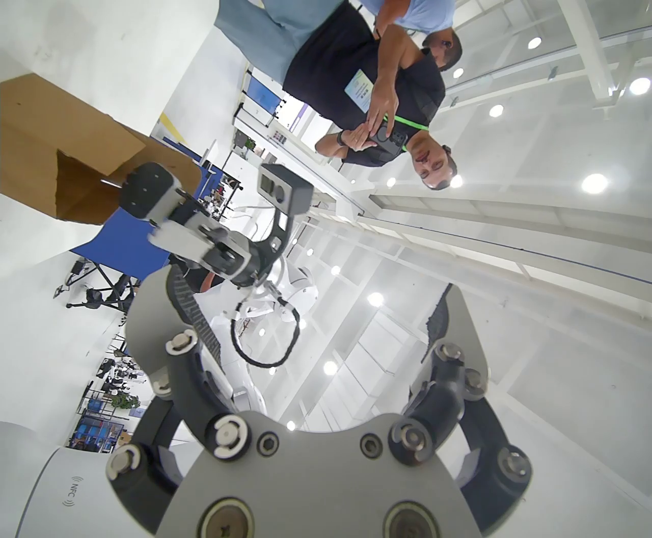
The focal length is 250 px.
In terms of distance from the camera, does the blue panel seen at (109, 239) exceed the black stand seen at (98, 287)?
No.
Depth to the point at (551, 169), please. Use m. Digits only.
3.148
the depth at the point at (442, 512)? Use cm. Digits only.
4.6
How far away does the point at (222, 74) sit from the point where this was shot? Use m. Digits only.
3.494
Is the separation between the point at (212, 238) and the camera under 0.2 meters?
No.
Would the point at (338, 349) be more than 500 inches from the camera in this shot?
No.
